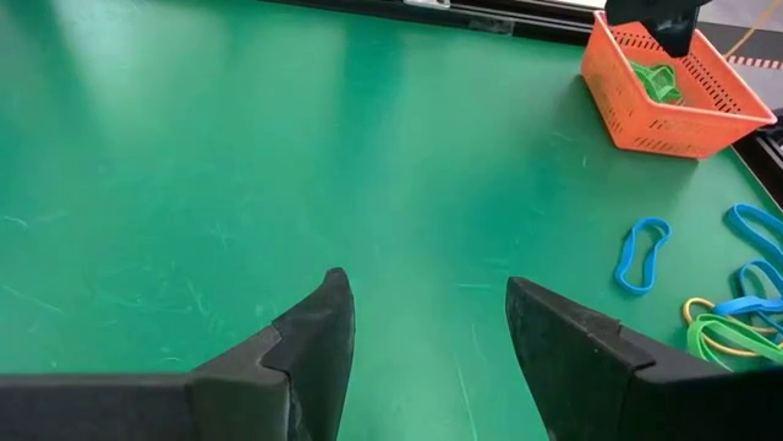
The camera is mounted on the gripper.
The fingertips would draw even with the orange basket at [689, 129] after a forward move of 23.2 cm.
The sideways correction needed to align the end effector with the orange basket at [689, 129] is 22.7 cm right.
